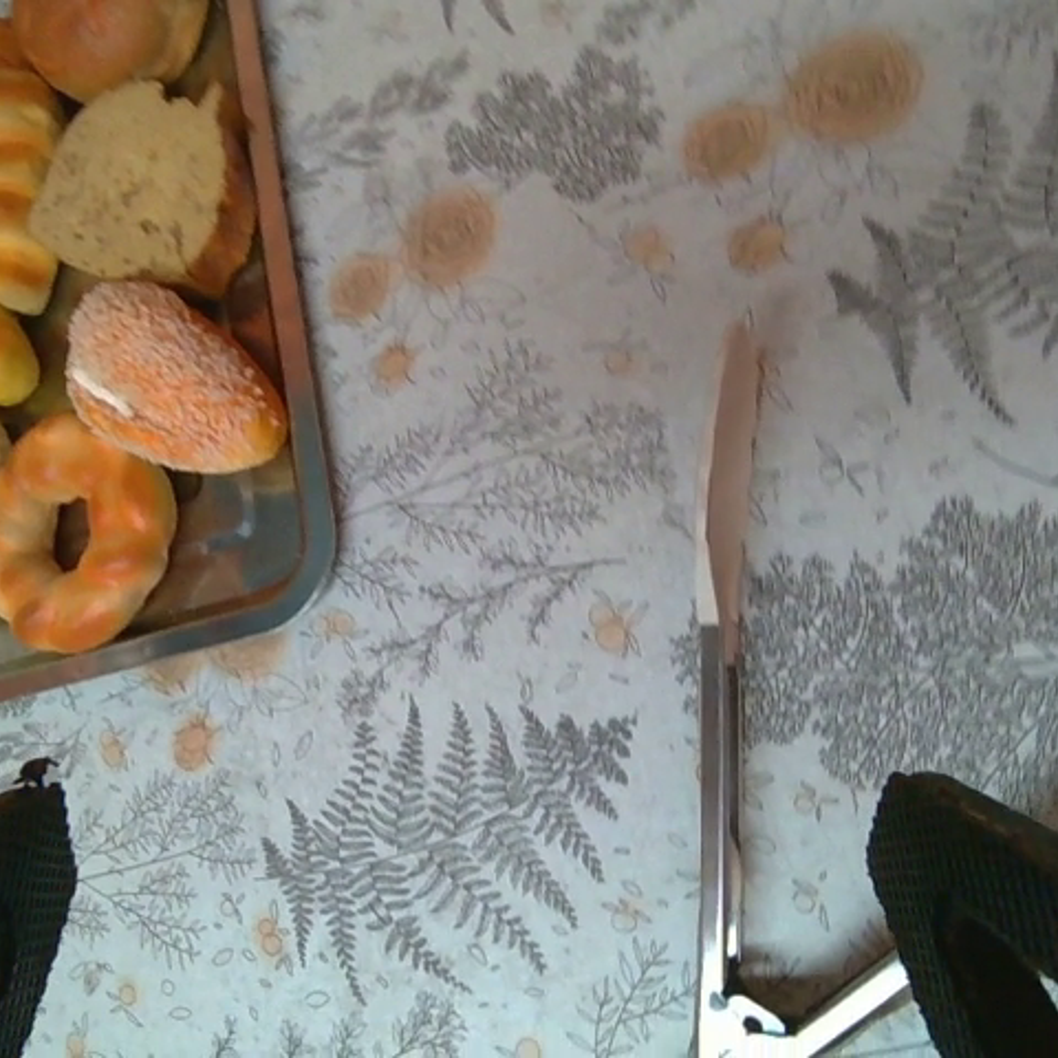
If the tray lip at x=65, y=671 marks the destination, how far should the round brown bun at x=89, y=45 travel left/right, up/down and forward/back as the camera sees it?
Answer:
0.9cm to the left, 27.5cm down and 0.0cm back
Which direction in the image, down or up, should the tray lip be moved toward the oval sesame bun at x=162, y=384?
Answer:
up
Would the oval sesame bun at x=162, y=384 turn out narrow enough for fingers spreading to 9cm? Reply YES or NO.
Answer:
YES
